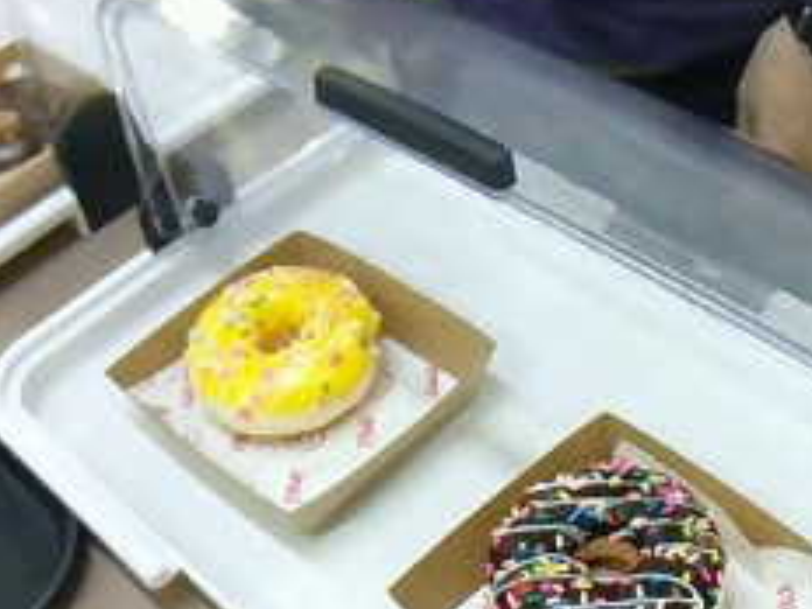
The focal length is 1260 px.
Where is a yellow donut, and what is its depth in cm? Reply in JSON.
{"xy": [281, 355], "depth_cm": 57.9}
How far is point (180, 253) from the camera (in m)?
0.657
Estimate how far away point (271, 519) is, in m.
0.558
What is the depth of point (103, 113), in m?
0.677
